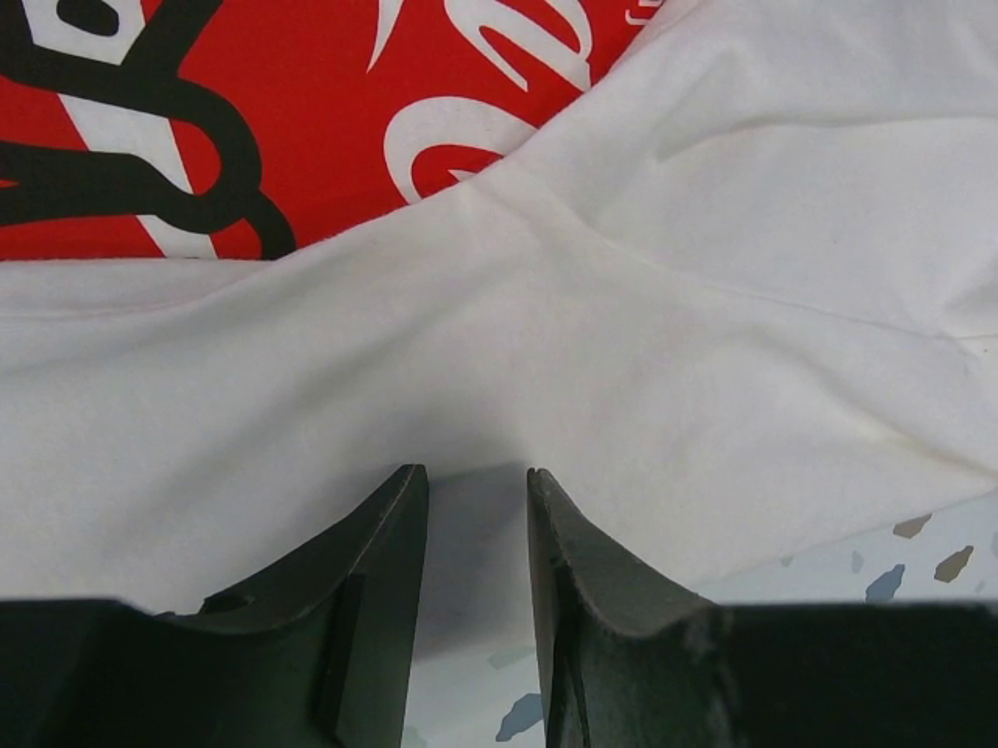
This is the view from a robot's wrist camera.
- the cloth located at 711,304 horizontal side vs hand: right
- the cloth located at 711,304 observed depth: 15.9 centimeters
